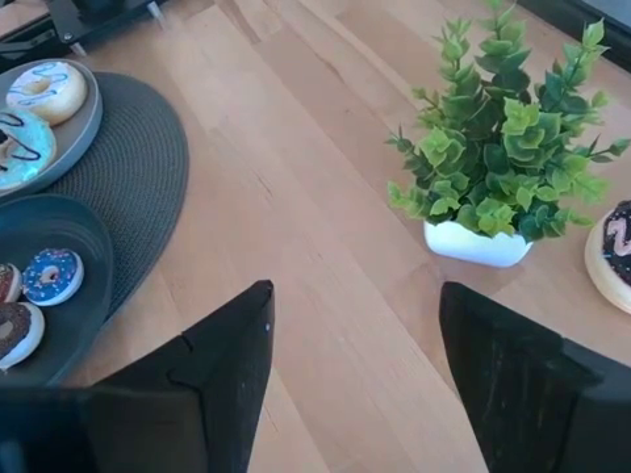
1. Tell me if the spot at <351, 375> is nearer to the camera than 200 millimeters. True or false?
false
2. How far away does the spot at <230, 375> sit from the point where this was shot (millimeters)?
70 millimeters
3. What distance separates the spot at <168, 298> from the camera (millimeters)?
344 millimeters
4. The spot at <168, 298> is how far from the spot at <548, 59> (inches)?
15.3 inches
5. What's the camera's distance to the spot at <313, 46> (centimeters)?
44.7 centimeters
